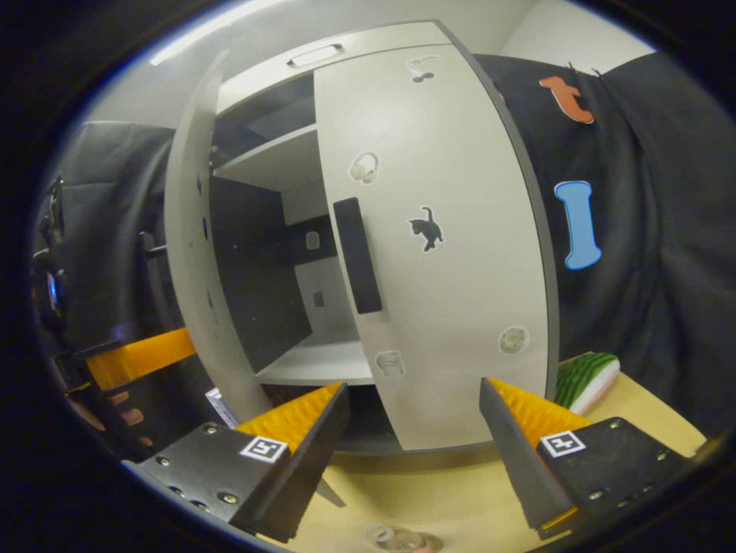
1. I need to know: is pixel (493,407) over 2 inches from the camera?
Yep.
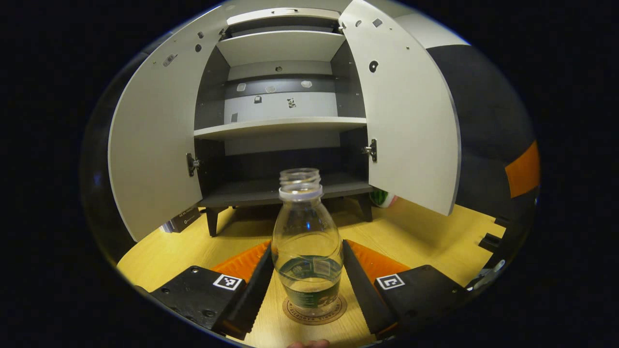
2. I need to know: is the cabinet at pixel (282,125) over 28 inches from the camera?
Nope.
